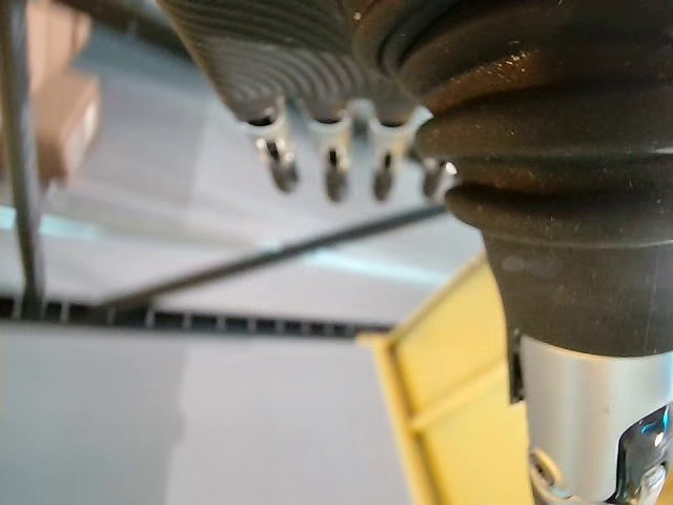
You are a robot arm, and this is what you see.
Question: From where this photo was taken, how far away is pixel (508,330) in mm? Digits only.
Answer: 70

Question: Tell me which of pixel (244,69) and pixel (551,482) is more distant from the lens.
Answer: pixel (244,69)

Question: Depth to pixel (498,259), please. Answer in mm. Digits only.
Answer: 66

